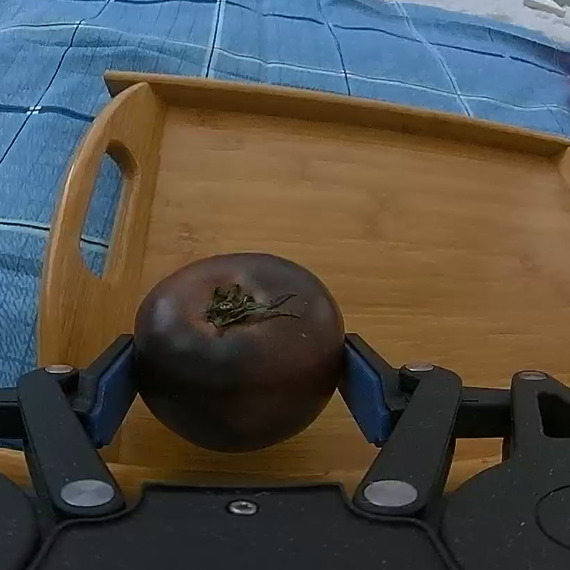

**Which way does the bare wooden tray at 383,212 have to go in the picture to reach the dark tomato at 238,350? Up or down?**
down

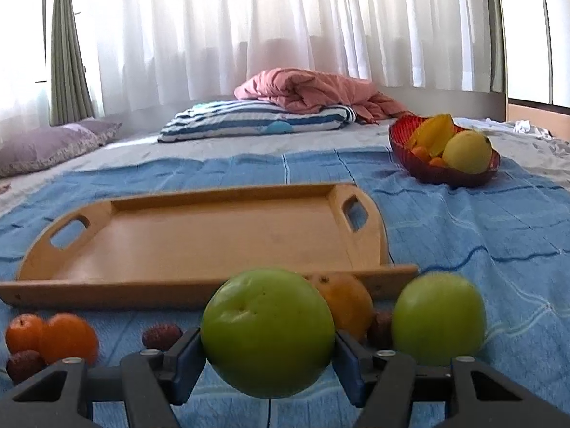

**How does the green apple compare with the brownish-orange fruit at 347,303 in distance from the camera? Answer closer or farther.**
closer

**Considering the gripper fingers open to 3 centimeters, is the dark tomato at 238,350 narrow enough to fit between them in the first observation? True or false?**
false

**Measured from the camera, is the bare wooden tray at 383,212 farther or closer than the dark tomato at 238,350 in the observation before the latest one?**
farther

